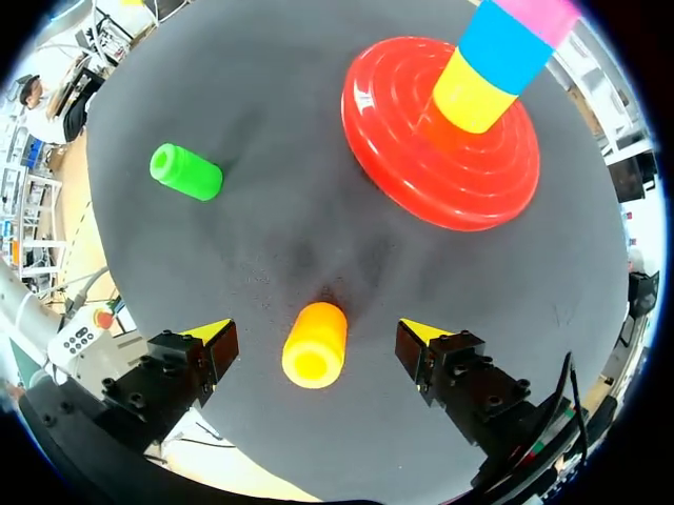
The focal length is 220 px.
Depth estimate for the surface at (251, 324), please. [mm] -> The camera is 141 millimeters from the surface at (251, 324).
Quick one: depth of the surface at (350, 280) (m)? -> It's 0.135 meters away.
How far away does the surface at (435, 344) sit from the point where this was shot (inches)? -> Roughly 2.9 inches from the viewpoint.
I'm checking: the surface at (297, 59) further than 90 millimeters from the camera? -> Yes
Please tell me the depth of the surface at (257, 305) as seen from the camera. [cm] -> Somewhere near 14.1 centimeters.
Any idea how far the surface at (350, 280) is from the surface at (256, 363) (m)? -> ~0.092 meters
